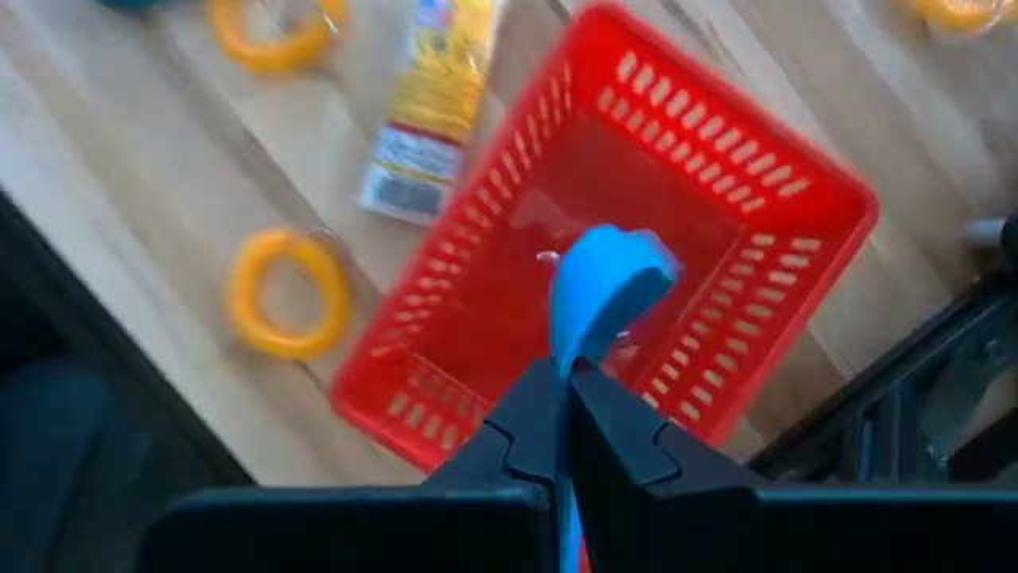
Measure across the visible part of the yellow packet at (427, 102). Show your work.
Actual size ≈ 3.2 cm
Opposite edges: (394, 92), (478, 118)
Size in the image = √((478 − 394)² + (118 − 92)²) = 88 px
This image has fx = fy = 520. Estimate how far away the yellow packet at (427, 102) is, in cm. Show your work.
Depth = focal length × actual size / size in the image = 520 × 3.2 / 88 = 18.9 cm
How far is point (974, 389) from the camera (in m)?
0.195
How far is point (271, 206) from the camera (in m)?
0.213
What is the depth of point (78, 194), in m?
0.212
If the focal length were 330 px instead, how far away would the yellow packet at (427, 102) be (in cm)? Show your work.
Depth = focal length × actual size / size in the image = 330 × 3.2 / 88 = 12.0 cm
